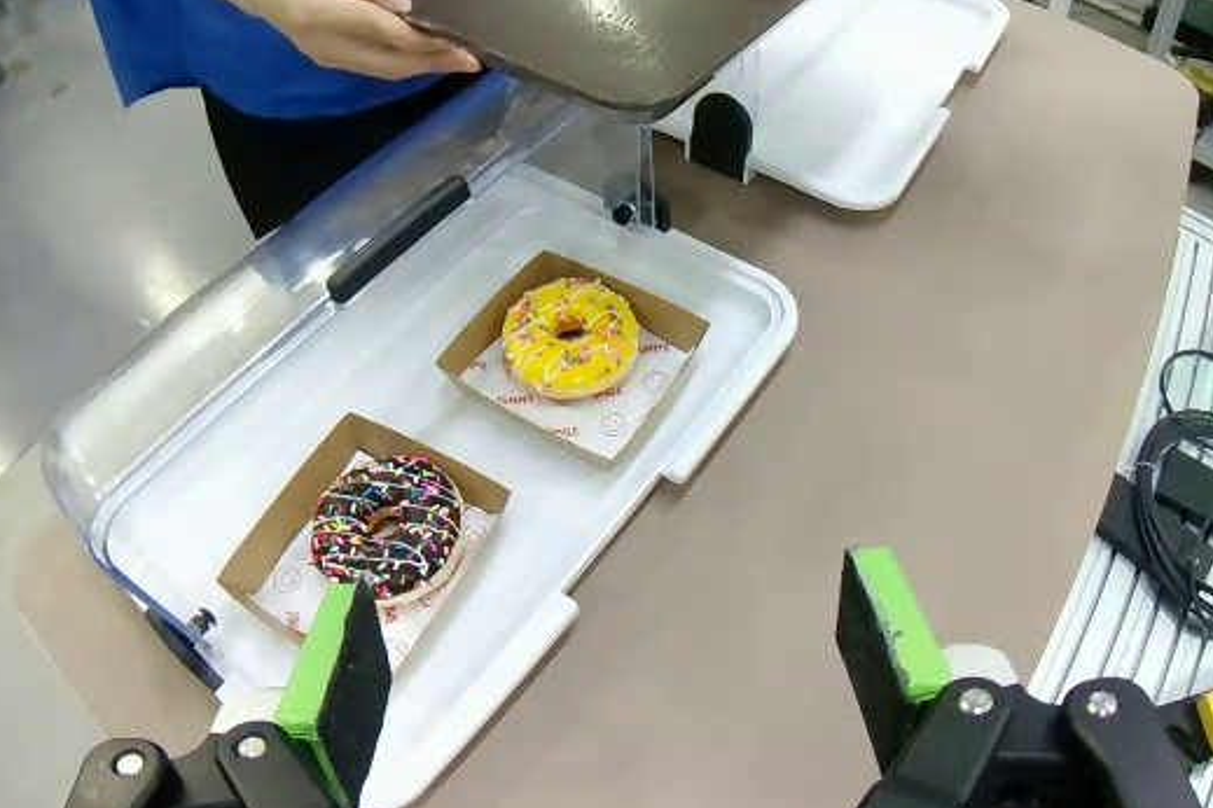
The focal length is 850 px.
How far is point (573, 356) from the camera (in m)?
0.559
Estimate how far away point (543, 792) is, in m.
0.415
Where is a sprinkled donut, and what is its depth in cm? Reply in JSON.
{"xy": [384, 533], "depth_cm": 47.3}
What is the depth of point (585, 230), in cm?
66.2
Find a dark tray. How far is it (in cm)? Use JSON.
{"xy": [608, 8], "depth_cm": 49.1}
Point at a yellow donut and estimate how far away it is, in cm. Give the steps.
Pixel: (571, 337)
Edge pixels: (503, 338), (639, 338)
Size in the image = 639 − 503 = 136 px
Real size ≈ 9.2 cm
Depth = focal length × real size ÷ size in the image = 850 × 9.2 ÷ 136 = 57.5 cm
